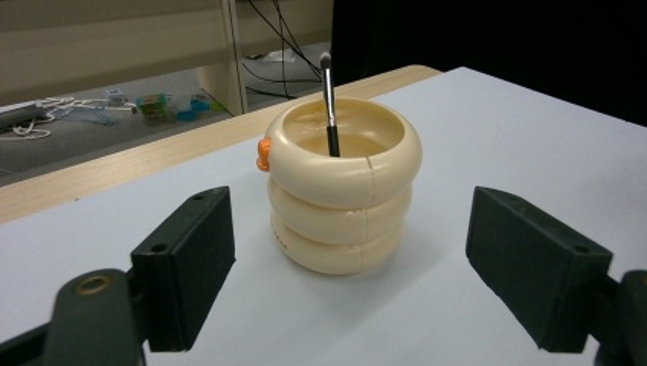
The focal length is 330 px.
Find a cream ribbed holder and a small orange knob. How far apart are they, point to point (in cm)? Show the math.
Cream ribbed holder: pixel (341, 197), depth ≈ 18.6 cm
Small orange knob: pixel (266, 142), depth ≈ 20.6 cm
Offset in the image plane ≈ 5.6 cm
Depth offset = 20.6 − 18.6 = 2.0 cm
Straight-line distance = √(offset in the image plane² + depth offset²) = √(5.6² + 2.0²) = 5.9 cm
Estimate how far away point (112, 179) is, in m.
0.36
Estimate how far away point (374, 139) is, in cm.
25.7
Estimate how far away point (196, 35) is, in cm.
140.6
